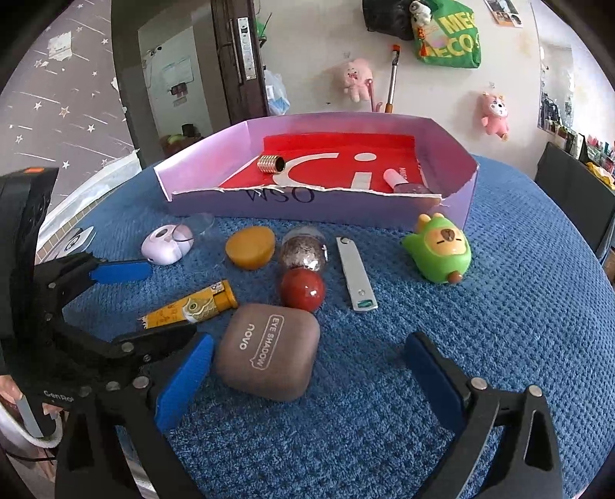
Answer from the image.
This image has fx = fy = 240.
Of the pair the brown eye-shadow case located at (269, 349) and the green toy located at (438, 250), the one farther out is the green toy.
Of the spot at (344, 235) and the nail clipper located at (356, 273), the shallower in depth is the nail clipper located at (356, 273).
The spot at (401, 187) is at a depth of 19.7 cm.
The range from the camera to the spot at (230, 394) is 10.4 cm.
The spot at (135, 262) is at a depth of 16.3 cm.
